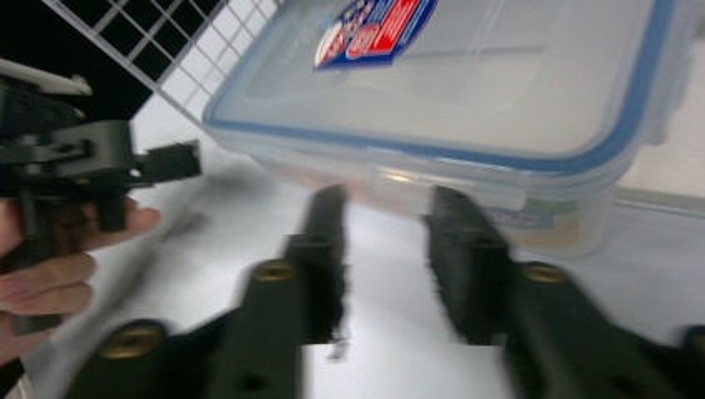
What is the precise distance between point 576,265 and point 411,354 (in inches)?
3.11

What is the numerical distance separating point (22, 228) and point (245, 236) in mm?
126

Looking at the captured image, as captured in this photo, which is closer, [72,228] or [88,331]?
[72,228]

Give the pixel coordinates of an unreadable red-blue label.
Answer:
(376, 24)

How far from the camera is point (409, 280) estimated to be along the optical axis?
7.08 inches

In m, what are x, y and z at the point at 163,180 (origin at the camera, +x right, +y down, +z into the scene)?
(-0.124, -0.012, 0.237)

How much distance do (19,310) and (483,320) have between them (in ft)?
0.852

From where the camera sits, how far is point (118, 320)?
27.3 cm

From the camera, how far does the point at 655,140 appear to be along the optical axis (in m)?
0.147

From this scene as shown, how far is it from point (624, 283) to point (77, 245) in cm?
30.7

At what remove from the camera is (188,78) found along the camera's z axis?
0.465 metres

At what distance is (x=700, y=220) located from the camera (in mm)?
136

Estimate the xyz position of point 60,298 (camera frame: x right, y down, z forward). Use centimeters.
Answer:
(-18.1, 6.2, 22.3)

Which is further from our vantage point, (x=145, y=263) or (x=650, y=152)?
(x=145, y=263)

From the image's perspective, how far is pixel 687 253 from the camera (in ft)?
0.436

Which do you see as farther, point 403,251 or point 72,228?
point 72,228

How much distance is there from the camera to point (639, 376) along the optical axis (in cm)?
4.8

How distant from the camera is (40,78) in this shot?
245 mm
